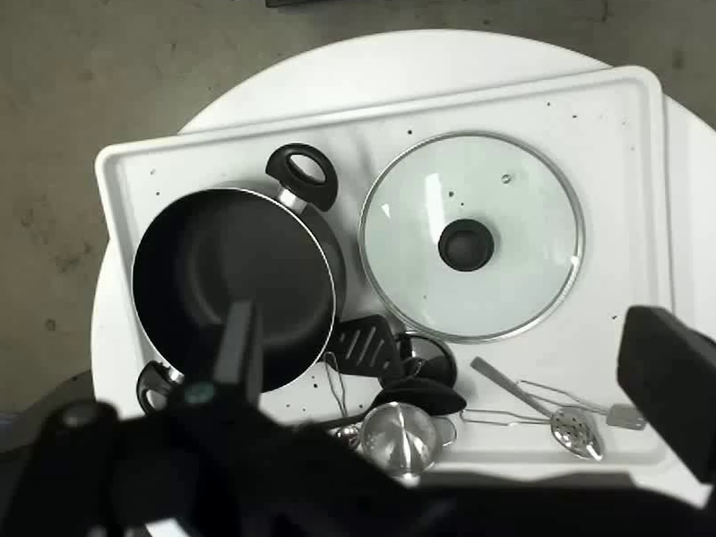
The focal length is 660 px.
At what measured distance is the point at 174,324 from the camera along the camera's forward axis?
0.825 m

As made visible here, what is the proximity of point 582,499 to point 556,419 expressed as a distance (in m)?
0.739

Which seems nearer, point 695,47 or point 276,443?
point 276,443

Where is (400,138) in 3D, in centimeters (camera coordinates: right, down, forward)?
(4.7, -14.8, 75.0)

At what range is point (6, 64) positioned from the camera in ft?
5.330

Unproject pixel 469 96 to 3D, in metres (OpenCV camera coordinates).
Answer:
(0.117, -0.182, 0.700)

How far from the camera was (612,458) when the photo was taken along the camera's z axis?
31.31 inches

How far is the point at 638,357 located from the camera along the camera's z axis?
15.6 centimetres

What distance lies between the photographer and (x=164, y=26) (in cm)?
151.6

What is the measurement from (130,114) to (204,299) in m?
0.933

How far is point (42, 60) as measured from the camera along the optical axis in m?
1.602

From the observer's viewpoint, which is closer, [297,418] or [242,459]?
[242,459]

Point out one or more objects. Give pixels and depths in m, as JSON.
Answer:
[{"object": "shiny metal bowl", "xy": [401, 437], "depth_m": 0.762}, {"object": "white tray", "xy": [627, 198], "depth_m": 0.713}, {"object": "slotted black spatula", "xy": [367, 347], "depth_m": 0.811}, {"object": "perforated spoon", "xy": [575, 434], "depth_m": 0.789}, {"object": "black pot", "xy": [243, 261], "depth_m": 0.839}]

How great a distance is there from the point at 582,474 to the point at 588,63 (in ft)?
1.545

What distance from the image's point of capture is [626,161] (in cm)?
70.1

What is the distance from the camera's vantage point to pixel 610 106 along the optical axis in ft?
2.253

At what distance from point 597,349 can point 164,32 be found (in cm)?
123.3

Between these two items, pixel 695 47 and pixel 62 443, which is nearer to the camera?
pixel 62 443
